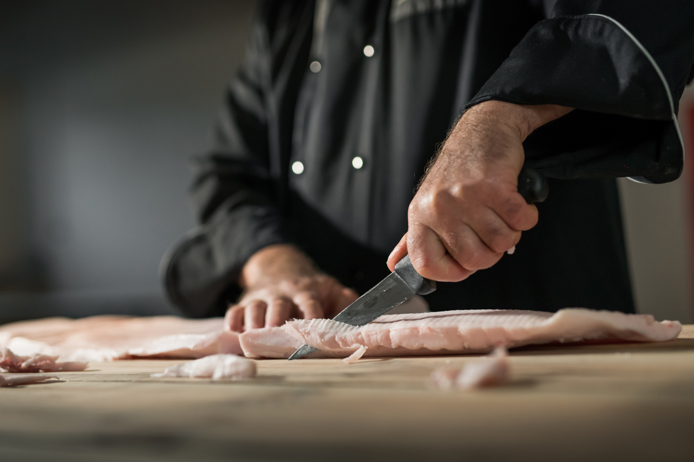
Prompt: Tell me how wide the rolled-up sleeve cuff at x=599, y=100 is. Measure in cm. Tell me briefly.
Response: About 14.2 cm.

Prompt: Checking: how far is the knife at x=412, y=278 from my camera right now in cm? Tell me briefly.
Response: Its depth is about 66.8 cm.

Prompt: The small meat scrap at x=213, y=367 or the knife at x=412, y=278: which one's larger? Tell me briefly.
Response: The knife is the bigger object.

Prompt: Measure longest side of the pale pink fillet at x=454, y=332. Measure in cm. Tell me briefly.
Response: Estimated 35.7 cm.

